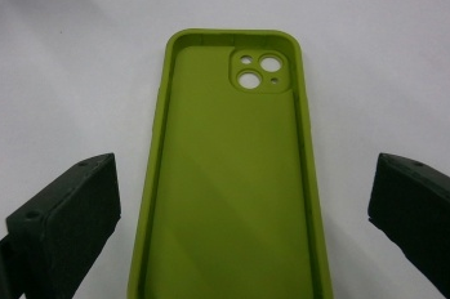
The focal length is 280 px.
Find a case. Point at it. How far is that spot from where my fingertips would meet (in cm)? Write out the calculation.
Where the fingertips would meet: pixel (240, 163), depth ≈ 11.2 cm
Case: pixel (230, 186), depth ≈ 13.1 cm
Ahead = object depth - fingertip depth = 13.1 - 11.2 = 1.9 cm
Right of the fingertips ≈ -0.3 cm
Down from the fingertips ≈ 1.2 cm
Total distance = sqrt(ahead^2 + right^2 + down^2) = sqrt(1.9^2 + (-0.3)^2 + 1.2^2) = 2.3 cm
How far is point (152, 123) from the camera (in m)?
0.149
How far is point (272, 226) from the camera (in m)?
0.123
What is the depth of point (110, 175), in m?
0.086
